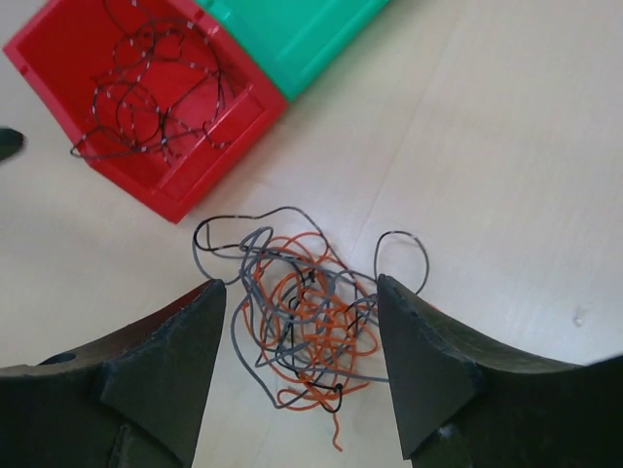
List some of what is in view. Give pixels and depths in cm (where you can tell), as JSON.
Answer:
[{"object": "wooden table", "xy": [506, 175], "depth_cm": 24.7}, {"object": "cables", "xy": [303, 314]}]

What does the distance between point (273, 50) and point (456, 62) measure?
5.08 inches

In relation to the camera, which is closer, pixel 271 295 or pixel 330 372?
pixel 330 372

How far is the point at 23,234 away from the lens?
350 mm

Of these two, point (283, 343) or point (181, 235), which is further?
point (181, 235)

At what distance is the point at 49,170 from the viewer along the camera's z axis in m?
0.358

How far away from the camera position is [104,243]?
1.061 ft

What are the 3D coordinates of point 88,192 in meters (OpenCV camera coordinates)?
(-0.200, -0.039, 0.339)

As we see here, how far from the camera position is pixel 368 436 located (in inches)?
9.41

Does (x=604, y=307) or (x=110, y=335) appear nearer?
(x=110, y=335)

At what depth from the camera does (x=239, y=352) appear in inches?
10.73

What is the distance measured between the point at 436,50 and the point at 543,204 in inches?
5.23

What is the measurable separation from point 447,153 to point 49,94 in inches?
10.96

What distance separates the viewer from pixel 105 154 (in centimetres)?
25.0

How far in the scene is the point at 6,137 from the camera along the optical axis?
0.139m

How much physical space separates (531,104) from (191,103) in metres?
0.258

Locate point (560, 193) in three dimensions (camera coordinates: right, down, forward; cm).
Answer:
(15.3, -2.7, 23.6)

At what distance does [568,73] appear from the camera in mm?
248
